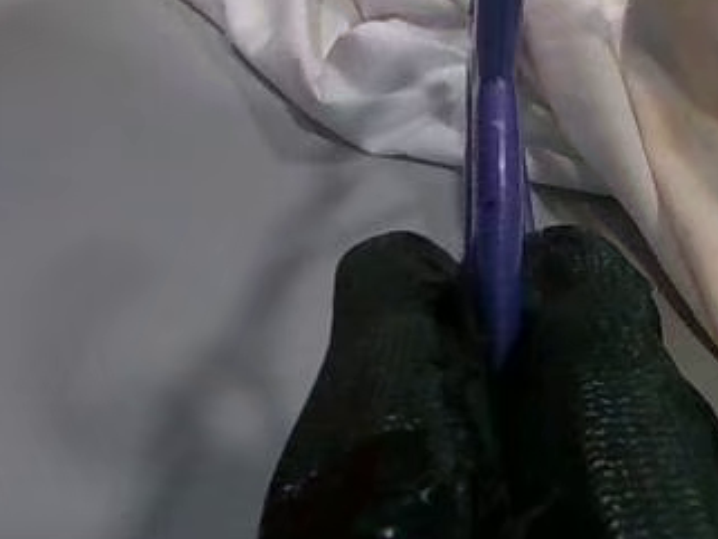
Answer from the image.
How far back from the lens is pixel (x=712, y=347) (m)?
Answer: 0.212 m, roughly.
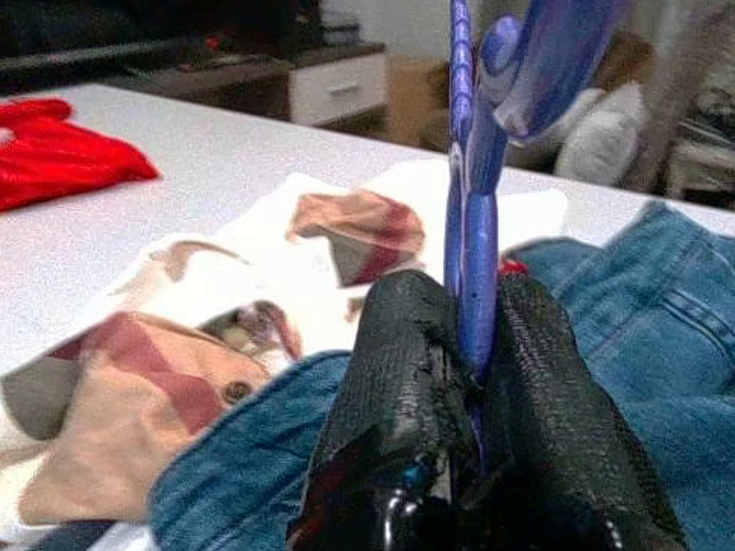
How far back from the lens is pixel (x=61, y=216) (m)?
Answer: 0.586 m, roughly.
